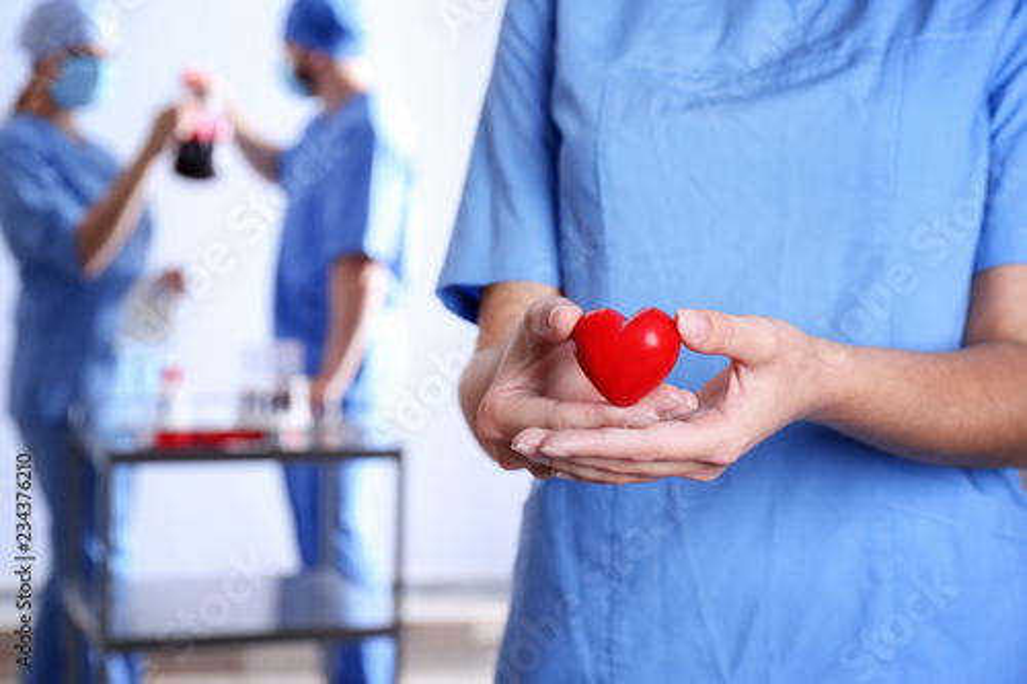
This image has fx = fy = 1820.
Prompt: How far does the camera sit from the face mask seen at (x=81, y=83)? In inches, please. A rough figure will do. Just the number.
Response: 152

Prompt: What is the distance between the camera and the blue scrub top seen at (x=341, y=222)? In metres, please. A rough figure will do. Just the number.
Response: 3.62

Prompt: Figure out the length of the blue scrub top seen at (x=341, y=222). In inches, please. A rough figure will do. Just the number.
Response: 26

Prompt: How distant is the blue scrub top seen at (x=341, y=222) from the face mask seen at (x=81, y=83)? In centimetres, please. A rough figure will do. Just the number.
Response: 69

